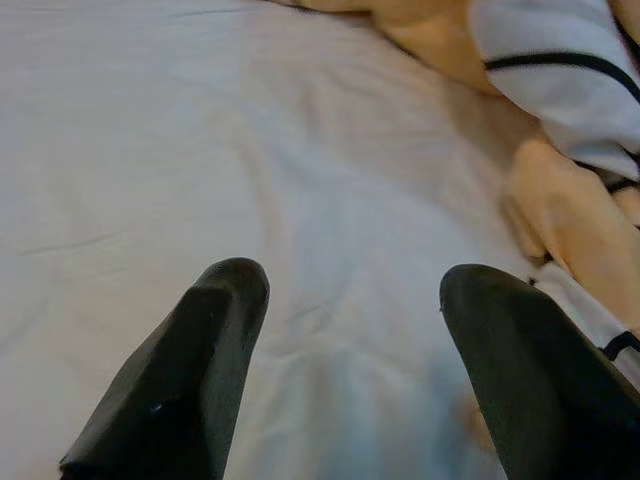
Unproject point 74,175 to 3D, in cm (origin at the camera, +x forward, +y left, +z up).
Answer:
(23.8, 14.7, 3.8)

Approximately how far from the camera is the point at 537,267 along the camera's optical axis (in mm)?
211

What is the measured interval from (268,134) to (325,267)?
0.098m

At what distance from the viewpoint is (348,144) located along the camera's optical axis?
253mm

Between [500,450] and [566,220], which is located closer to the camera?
[500,450]

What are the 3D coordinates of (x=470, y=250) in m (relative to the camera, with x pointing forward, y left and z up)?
(0.217, -0.077, -0.006)

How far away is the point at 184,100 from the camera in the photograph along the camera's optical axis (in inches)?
10.73

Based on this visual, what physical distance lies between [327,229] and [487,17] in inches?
5.30

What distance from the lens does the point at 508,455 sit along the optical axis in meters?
0.074

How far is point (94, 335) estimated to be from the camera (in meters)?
0.193

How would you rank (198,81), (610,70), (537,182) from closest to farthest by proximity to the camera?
1. (610,70)
2. (537,182)
3. (198,81)

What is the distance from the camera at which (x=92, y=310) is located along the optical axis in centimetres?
19.8

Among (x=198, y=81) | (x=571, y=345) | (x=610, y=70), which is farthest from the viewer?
(x=198, y=81)

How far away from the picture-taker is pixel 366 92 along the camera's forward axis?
10.85 inches

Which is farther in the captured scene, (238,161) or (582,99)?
(238,161)

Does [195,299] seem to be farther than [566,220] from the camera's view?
No

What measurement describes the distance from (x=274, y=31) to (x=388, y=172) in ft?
0.519

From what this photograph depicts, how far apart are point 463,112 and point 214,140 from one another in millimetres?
162

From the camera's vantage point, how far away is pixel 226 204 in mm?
230

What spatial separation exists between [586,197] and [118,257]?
0.246 m

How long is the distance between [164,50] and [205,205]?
0.149 m

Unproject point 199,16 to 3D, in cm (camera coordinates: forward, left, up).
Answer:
(32.2, 9.9, 17.7)

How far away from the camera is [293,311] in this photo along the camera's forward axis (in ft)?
0.669
